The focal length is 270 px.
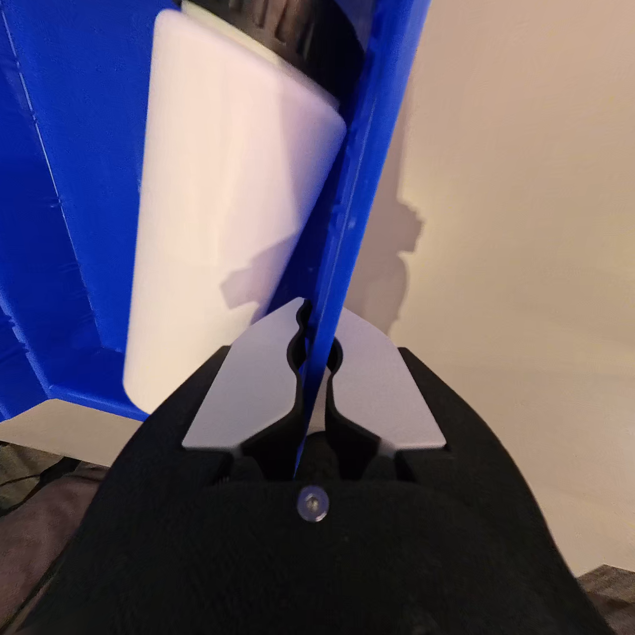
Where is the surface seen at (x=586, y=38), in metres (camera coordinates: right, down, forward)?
(0.112, -0.117, 0.111)

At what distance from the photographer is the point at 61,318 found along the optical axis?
19.5 centimetres

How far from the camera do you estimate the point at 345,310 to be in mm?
119

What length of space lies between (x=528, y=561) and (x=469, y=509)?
10mm

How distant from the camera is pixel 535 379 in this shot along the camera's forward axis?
0.200 m

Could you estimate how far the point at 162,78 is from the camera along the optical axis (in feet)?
0.281

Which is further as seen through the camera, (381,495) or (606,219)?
(606,219)

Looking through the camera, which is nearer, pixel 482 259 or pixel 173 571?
pixel 173 571

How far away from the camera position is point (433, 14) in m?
0.115

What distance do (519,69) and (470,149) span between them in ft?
0.107

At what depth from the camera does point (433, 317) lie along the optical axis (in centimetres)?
18.7

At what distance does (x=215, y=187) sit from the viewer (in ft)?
0.322

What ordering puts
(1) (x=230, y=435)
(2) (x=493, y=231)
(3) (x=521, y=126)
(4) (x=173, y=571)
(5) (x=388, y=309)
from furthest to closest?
(5) (x=388, y=309), (2) (x=493, y=231), (3) (x=521, y=126), (1) (x=230, y=435), (4) (x=173, y=571)

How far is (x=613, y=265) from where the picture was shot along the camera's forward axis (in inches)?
6.03

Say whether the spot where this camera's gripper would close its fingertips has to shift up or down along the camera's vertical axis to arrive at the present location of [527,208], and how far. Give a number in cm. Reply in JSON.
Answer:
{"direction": "up", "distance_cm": 5.3}

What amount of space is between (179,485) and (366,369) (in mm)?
57

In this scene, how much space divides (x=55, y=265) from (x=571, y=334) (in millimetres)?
353

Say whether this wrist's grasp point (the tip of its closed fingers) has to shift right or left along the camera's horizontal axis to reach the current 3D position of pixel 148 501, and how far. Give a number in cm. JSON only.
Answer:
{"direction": "left", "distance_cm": 3.3}

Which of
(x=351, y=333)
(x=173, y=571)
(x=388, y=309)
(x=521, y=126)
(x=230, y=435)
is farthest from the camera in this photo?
(x=388, y=309)

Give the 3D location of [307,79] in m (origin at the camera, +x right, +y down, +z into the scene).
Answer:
(-0.003, -0.080, 0.089)

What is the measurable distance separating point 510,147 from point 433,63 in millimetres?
54

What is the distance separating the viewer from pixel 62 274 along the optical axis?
0.188 meters

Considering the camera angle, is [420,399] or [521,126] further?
[521,126]

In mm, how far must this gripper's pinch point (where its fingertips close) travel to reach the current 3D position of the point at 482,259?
107

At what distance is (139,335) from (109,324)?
0.365 feet

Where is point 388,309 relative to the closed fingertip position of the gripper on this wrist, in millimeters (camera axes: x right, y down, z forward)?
(52, 0, 44)

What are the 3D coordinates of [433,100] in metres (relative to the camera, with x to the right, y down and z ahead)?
(0.056, -0.105, 0.129)
